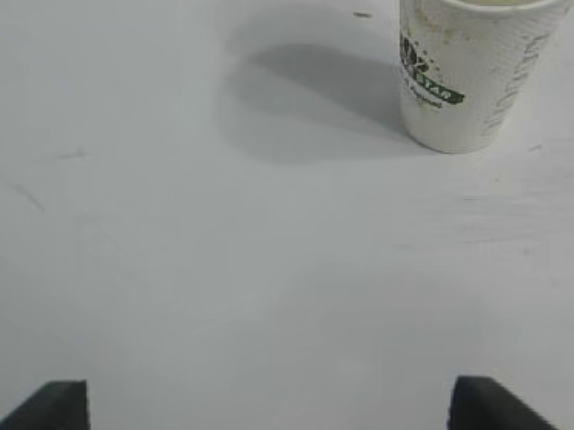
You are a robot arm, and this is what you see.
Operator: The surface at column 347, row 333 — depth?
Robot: approx. 39 centimeters
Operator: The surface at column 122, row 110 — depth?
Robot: approx. 47 centimeters
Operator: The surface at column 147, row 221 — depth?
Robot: approx. 43 centimeters
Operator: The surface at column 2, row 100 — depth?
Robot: approx. 48 centimeters
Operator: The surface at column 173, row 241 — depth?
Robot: approx. 42 centimeters
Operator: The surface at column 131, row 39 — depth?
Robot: approx. 50 centimeters
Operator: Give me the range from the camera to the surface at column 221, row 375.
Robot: approx. 38 centimeters
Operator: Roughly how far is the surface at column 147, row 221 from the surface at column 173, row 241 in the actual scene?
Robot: approx. 2 centimeters
